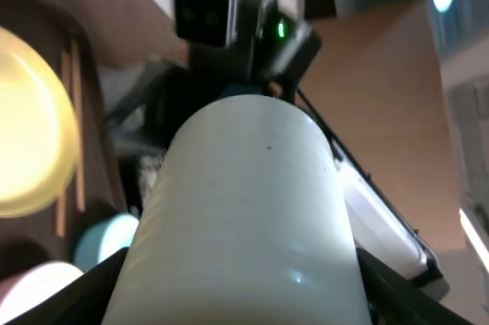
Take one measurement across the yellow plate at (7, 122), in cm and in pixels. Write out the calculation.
Real size ≈ 19.0 cm
Edges: (8, 31), (8, 216)
Size in the image = 216 − 31 = 185 px
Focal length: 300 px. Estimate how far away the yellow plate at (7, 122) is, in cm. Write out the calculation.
Distance from the camera = focal length × real size / size in the image = 300 × 19.0 / 185 = 30.8 cm
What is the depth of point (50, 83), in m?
0.36
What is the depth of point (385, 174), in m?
0.97
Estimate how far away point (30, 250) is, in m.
0.31
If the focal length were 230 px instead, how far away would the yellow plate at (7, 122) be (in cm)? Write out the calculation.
Distance from the camera = focal length × real size / size in the image = 230 × 19.0 / 185 = 23.6 cm
